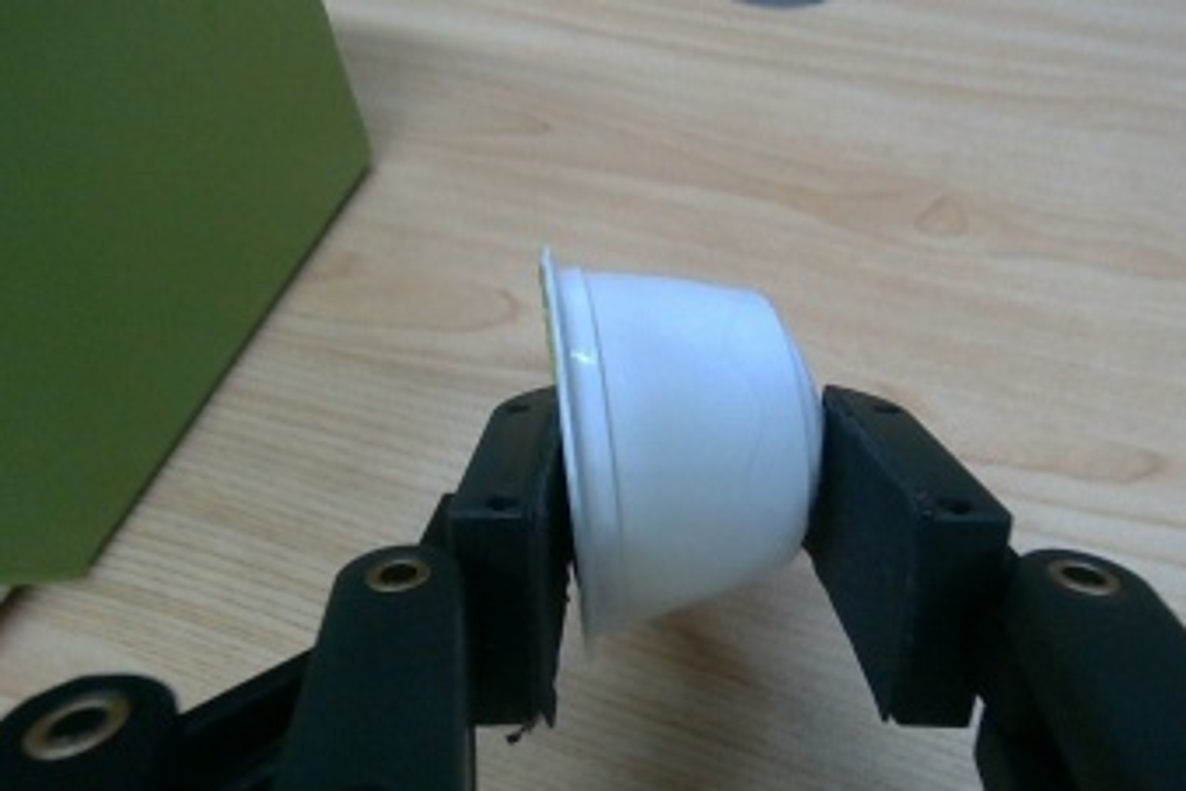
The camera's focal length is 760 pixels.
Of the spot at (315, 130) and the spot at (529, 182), the spot at (529, 182) is lower.
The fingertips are 1.3 inches off the table.
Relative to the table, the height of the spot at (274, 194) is 0.8 inches.
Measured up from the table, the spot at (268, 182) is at 0.9 inches.
